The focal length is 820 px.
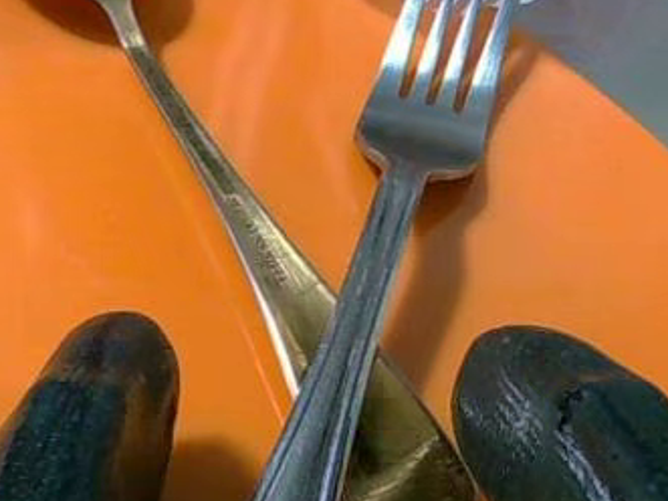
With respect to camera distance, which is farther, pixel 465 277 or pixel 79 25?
pixel 79 25

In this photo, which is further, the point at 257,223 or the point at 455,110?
the point at 455,110

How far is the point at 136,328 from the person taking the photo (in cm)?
9.5

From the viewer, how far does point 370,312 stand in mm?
117

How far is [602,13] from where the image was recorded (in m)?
0.195

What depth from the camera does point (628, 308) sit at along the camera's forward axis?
0.141m

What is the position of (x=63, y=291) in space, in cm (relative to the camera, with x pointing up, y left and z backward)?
(-0.6, 4.0, -11.8)

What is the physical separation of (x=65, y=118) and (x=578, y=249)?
9.4 centimetres

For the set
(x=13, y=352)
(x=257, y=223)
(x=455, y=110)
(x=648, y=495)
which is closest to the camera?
(x=648, y=495)

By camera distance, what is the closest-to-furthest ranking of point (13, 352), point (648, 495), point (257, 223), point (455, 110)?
point (648, 495) → point (13, 352) → point (257, 223) → point (455, 110)

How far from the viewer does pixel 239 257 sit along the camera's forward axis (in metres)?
0.128

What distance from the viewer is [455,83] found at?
16.6cm

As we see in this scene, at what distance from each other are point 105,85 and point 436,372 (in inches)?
3.24

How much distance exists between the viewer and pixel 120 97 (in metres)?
0.152

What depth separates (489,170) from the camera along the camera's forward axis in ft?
0.528

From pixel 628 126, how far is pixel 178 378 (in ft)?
0.375

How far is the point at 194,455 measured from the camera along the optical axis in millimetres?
101

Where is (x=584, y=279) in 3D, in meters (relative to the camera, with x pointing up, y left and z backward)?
(-0.005, -0.042, -0.145)

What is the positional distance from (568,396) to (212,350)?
0.052 meters

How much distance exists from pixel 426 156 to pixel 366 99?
27 mm

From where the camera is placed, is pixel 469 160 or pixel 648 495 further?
pixel 469 160

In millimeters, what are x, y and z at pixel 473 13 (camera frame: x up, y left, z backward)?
(49, -28, -178)

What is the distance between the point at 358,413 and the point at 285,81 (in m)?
0.086
